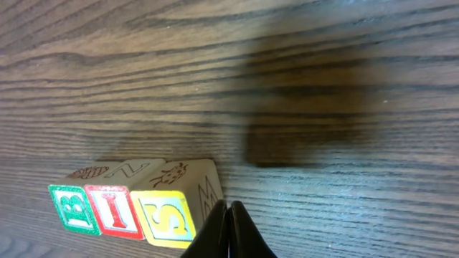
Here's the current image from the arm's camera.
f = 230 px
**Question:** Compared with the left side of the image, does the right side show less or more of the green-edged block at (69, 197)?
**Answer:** Less.

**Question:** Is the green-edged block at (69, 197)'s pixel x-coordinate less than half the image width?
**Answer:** Yes.

